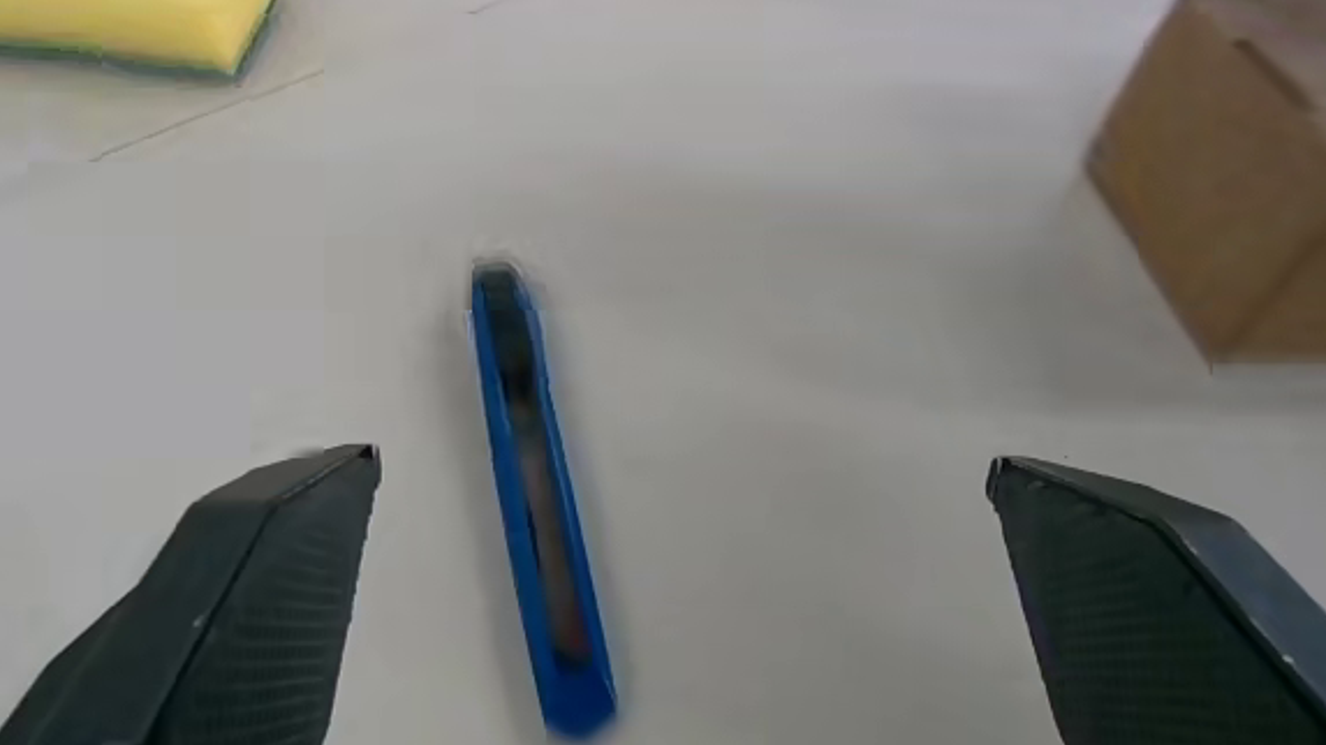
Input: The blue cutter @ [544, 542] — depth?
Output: about 0.171 meters
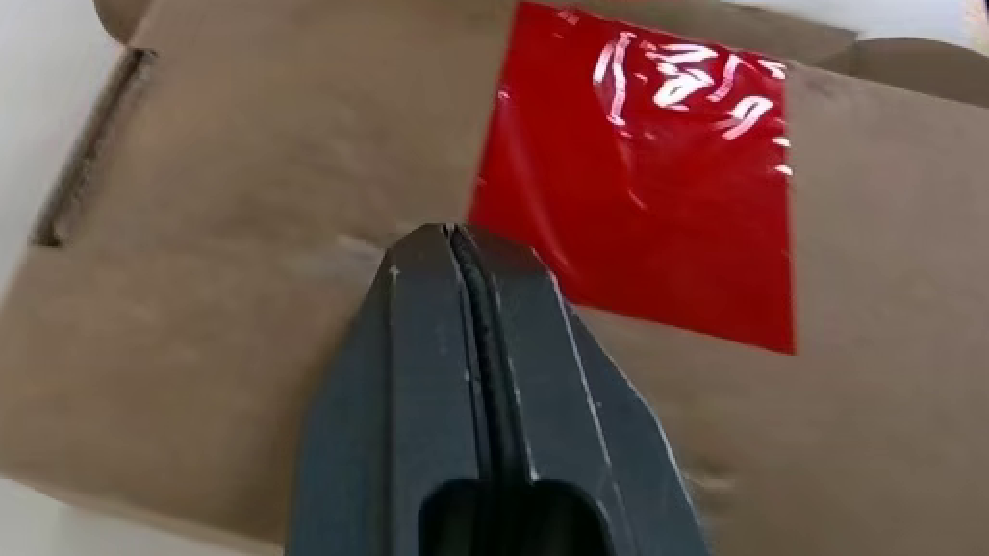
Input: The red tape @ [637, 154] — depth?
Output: about 0.111 meters
